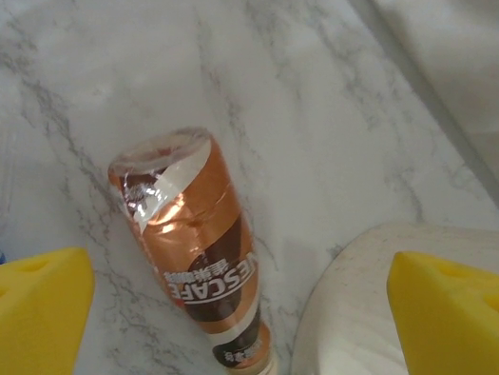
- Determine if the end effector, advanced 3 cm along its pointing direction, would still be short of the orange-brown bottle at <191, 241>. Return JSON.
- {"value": true}
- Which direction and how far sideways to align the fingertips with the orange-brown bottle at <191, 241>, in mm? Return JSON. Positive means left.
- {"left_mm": 23}
